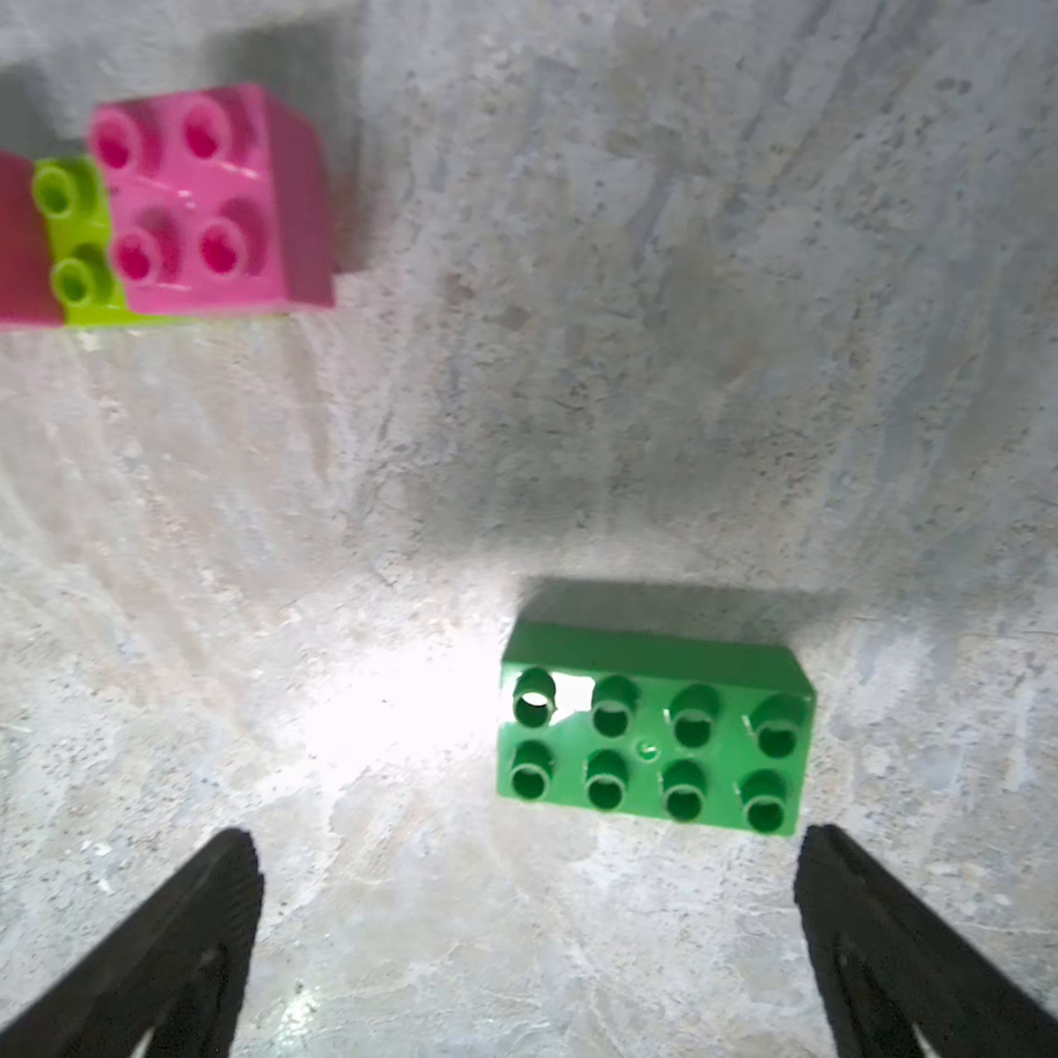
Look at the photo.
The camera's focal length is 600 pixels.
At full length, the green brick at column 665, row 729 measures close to 6.0 centimetres.
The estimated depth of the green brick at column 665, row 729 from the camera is 12.3 centimetres.
